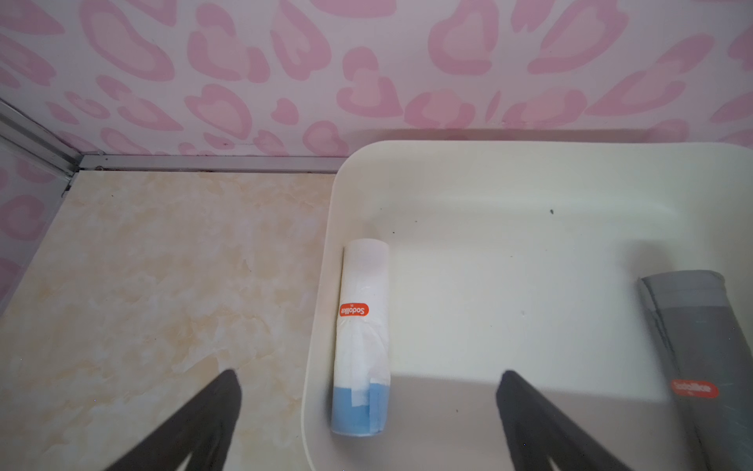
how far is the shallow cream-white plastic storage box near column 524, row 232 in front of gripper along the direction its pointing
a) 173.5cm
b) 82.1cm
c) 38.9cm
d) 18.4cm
d
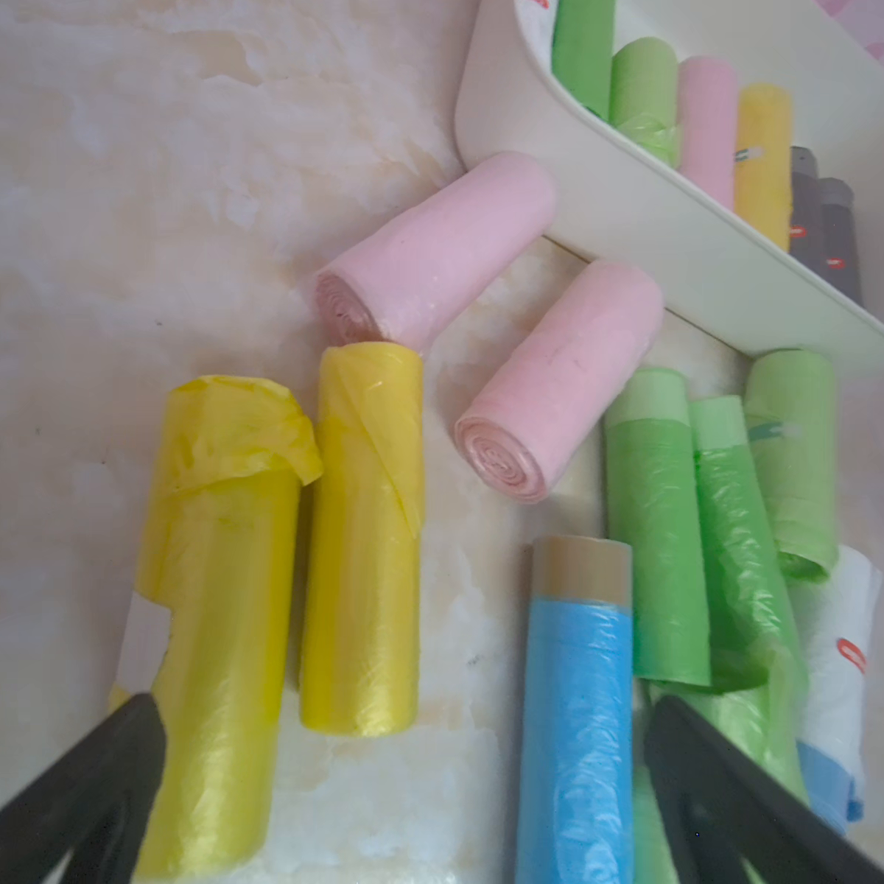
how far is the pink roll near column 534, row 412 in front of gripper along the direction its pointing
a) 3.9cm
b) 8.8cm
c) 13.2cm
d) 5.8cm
c
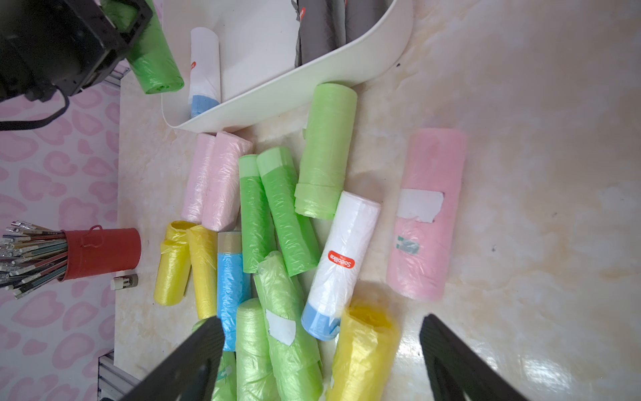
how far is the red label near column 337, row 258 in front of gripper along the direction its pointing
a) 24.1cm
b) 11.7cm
b
